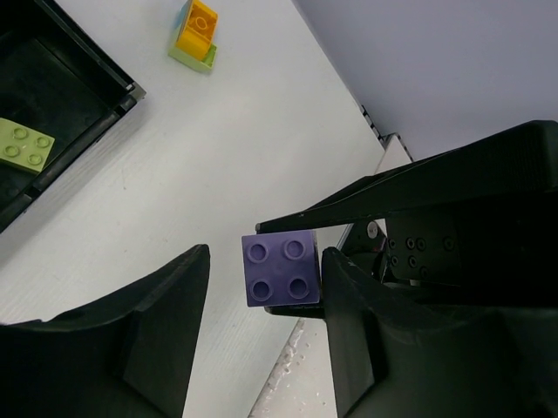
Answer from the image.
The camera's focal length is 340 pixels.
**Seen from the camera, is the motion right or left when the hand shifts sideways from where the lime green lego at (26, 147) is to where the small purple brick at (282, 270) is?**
right

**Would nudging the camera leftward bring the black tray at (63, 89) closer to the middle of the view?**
yes

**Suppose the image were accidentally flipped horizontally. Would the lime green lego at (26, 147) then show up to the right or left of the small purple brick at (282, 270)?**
right

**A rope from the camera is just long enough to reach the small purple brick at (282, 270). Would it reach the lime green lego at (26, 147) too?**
no

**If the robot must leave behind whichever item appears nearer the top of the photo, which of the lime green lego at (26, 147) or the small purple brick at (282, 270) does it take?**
the small purple brick

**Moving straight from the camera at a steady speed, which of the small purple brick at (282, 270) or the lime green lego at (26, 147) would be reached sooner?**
the small purple brick

